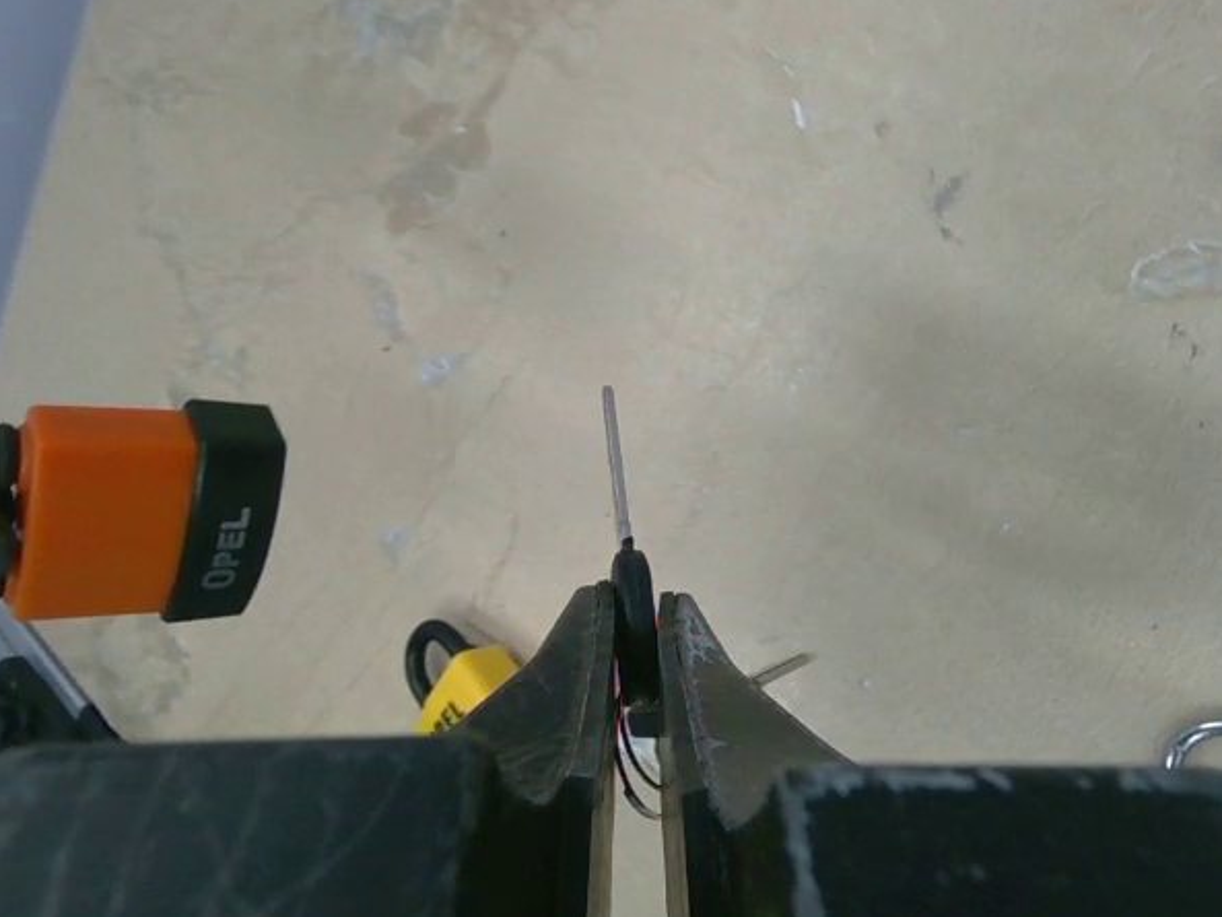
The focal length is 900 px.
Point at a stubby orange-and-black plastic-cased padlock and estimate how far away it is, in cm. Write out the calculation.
Position in the image: (147, 483)
Endpoints: (143, 610), (145, 408)
Apparent size = √((145 - 143)² + (610 - 408)²) = 202 px
True size ≈ 3.8 cm
Depth = focal length · true size / apparent size = 900 · 3.8 / 202 = 16.9 cm
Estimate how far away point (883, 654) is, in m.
0.249
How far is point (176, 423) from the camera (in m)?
0.161
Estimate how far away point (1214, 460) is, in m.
0.210
